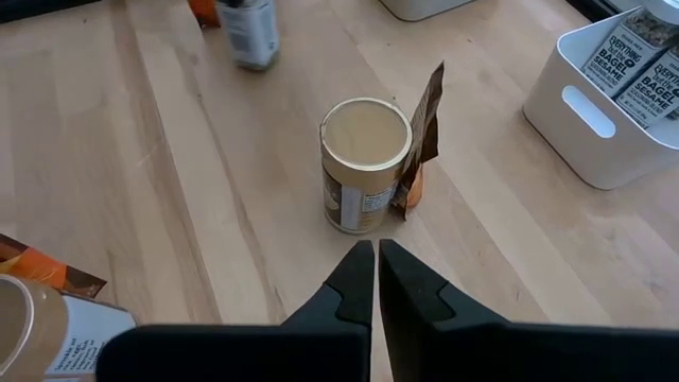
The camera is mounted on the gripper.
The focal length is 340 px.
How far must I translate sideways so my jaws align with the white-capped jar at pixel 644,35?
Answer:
right 263 mm
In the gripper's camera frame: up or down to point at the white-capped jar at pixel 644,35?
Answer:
up
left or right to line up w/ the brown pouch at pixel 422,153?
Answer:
right
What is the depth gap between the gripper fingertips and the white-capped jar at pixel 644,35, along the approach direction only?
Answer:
about 244 mm
